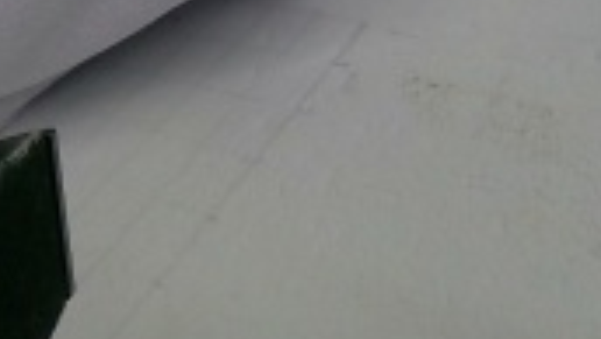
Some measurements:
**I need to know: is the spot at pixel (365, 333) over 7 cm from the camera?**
yes

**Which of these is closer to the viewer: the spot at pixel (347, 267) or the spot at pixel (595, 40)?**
the spot at pixel (347, 267)

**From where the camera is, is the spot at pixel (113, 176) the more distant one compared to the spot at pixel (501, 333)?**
yes

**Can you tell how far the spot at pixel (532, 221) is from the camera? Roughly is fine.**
19 cm

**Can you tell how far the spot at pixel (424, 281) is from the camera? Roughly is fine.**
18 cm

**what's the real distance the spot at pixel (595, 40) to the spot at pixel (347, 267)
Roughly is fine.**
11 cm

